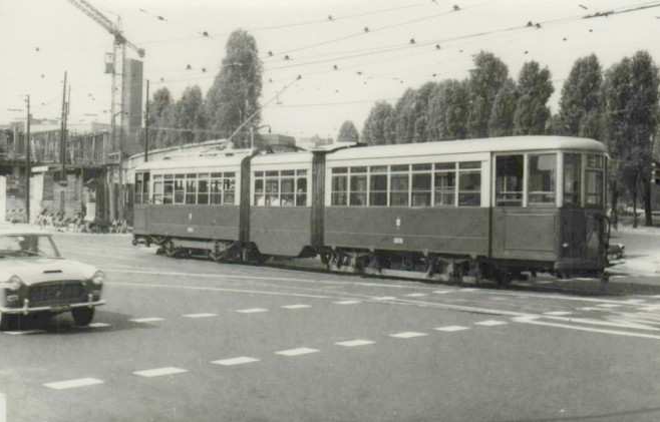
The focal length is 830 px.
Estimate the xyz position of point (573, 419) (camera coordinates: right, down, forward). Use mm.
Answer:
(2019, 1732, 6870)

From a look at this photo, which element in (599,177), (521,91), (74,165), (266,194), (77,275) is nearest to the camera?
(77,275)

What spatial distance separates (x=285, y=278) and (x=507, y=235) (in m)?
5.67

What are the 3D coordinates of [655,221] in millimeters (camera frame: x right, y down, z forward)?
(26298, 811, 66874)

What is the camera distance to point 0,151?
214ft

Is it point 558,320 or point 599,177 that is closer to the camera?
point 558,320

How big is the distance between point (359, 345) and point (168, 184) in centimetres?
1857

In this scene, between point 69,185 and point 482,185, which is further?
point 69,185

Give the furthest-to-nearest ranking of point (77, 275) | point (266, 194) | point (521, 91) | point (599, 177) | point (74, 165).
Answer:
point (521, 91)
point (74, 165)
point (266, 194)
point (599, 177)
point (77, 275)

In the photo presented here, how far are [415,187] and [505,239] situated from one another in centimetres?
283

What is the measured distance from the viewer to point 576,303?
15.7m

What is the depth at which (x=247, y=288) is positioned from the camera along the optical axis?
693 inches

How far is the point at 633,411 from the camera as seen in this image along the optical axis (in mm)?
7155

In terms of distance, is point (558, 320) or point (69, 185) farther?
point (69, 185)

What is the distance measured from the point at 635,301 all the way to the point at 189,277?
1014cm

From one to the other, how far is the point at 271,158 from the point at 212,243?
12.8 ft

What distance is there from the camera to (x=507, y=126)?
63504 millimetres

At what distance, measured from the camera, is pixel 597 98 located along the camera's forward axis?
59.3 meters

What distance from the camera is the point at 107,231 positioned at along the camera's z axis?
45812 millimetres

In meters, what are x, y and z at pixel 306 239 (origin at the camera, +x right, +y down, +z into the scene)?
(-0.63, 0.76, 22.30)

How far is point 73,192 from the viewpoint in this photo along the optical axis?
56220 mm

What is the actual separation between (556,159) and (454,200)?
2588 mm
